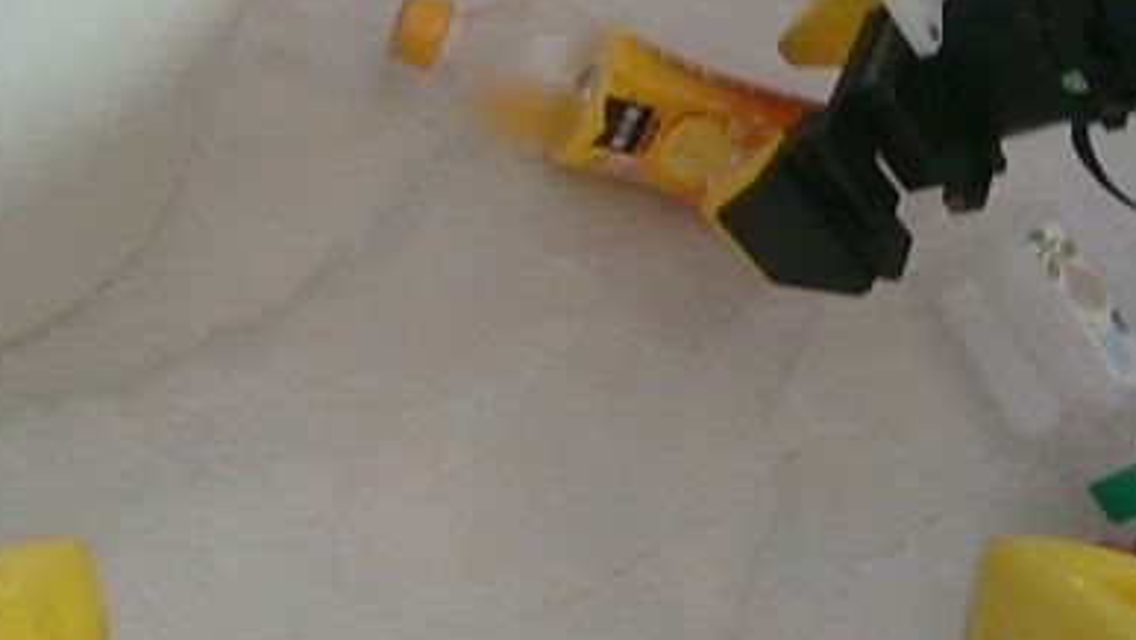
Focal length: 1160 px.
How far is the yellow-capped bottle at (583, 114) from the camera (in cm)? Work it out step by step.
Real size ≈ 5.9 cm
Endpoints: (563, 165), (617, 28)
Apparent size = √((617 - 563)² + (165 - 28)²) = 147 px
Depth = focal length · real size / apparent size = 1160 · 5.9 / 147 = 46.6 cm
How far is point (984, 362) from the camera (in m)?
0.532
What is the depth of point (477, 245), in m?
0.464
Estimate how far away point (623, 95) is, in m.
0.458
